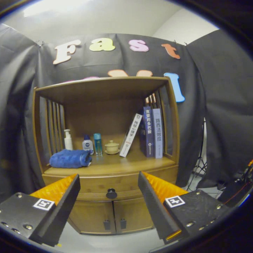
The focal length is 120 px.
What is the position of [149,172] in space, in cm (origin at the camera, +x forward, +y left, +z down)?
(38.2, -8.8, 18.8)

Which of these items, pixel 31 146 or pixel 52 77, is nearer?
pixel 31 146

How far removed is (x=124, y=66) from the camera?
78.9 centimetres

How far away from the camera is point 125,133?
0.736 meters

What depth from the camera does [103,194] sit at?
35.2cm

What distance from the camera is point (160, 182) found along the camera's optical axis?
4.29 inches

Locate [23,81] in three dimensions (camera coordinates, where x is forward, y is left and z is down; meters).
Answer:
(0.539, 0.756, -0.419)

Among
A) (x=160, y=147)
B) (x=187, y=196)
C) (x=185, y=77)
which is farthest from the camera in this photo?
(x=185, y=77)

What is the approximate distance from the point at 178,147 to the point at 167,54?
41.28 inches

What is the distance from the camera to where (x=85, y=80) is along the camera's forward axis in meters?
0.370

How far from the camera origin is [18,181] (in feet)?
1.397

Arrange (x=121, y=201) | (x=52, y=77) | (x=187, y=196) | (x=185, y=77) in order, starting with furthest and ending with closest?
(x=185, y=77) > (x=52, y=77) > (x=121, y=201) > (x=187, y=196)

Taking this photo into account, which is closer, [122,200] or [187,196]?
[187,196]

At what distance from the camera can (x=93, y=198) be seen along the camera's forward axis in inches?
13.18

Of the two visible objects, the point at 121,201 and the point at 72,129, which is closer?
the point at 121,201

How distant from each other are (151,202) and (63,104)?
0.713 m

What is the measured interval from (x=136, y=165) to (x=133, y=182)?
0.288ft

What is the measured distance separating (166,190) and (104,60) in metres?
0.963

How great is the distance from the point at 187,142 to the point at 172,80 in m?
0.617

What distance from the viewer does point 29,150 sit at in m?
0.588

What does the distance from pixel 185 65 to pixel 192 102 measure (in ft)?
1.535

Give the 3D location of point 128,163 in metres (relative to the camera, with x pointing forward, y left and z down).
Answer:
(0.469, -0.012, 0.180)

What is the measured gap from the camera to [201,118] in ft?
3.126
